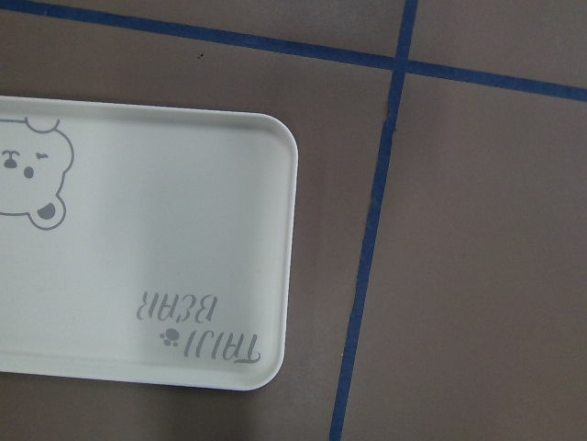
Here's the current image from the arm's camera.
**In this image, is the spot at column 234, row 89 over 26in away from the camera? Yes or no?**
no

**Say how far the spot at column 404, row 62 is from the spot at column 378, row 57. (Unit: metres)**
about 0.022m

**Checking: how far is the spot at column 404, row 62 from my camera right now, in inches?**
about 13.4in

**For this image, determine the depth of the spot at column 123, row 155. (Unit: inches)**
about 13.5in

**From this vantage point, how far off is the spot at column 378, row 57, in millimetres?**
about 339mm

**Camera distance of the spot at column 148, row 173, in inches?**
about 13.5in

